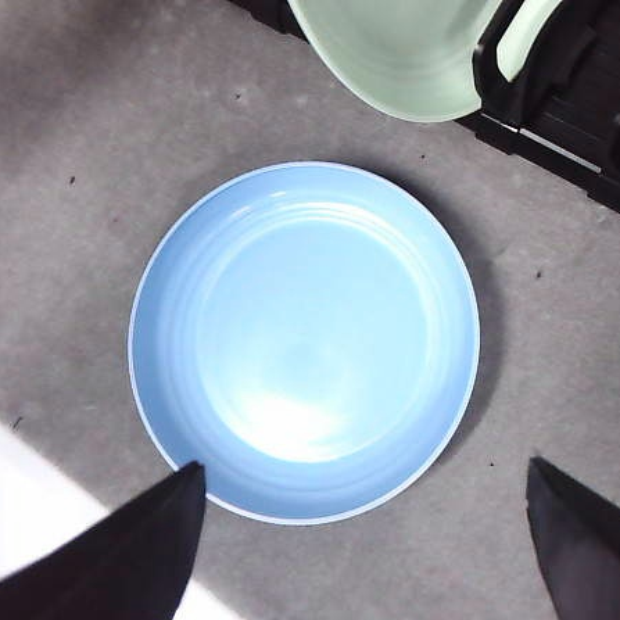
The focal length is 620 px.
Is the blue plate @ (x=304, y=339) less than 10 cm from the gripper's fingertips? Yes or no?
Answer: no
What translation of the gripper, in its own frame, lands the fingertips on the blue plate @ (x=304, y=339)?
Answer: left: 3.5 cm / down: 6.4 cm / forward: 23.4 cm
